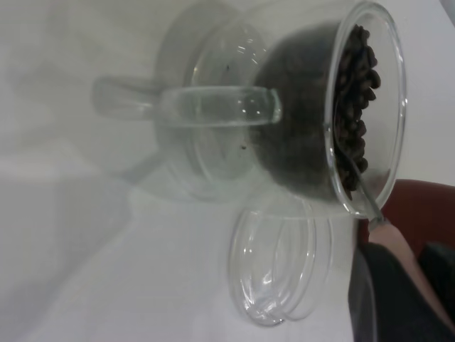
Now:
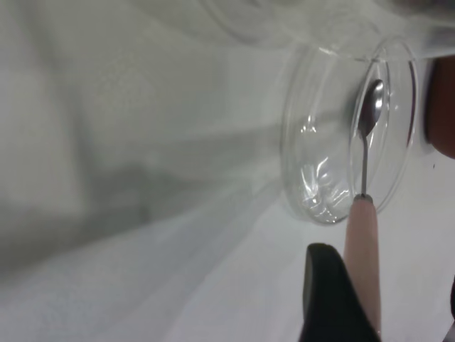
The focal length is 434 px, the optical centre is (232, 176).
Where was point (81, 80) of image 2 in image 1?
[101, 225]
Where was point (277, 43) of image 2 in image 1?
[229, 196]
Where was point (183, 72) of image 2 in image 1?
[163, 217]
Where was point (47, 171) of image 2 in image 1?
[75, 278]
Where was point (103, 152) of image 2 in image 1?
[108, 267]
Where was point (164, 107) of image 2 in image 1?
[149, 238]
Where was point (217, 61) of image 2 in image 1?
[186, 209]
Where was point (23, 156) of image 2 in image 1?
[64, 268]
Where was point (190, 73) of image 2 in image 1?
[168, 217]
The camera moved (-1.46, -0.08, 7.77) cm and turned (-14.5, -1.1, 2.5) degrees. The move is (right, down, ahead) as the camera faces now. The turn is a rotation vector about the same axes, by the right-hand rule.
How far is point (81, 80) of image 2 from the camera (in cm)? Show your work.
Same point in image 1: (101, 225)
Lens distortion: small
With the camera's turn undone = (101, 225) rotated by (14.5, 1.1, -2.5) degrees = (110, 120)
Shift in y = 120 − 80 = 40 px
Pixels from centre = 120 − 176 = -56 px
Depth = (focal length × move down − pixels from centre × move ahead) / shift = (434 × (-0.08) − (-56) × 7.77) / 40 = (-34.72 − (-435.12)) / 40 = 400.4 / 40 = 10.0 cm
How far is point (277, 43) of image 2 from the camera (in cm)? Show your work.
Same point in image 1: (229, 196)
Lens distortion: small
With the camera's turn undone = (229, 196) rotated by (14.5, 1.1, -2.5) degrees = (236, 85)
Shift in y = 85 − 43 = 42 px
Pixels from centre = 85 − 176 = -91 px
Depth = (focal length × move down − pixels from centre × move ahead) / shift = (434 × (-0.08) − (-91) × 7.77) / 42 = (-34.72 − (-707.07)) / 42 = 672.35 / 42 = 16.0 cm
